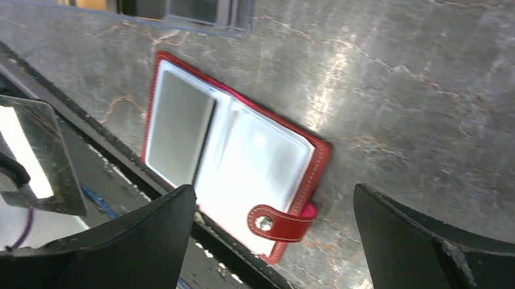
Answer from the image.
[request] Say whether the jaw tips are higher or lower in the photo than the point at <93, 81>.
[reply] The jaw tips are lower in the photo.
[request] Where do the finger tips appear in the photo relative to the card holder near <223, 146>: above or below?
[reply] The finger tips appear below the card holder near <223, 146> in the photo.
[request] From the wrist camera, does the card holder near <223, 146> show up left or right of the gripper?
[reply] From what I can see, left.
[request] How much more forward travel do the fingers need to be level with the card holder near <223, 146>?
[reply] About 0.050 m along the axis.
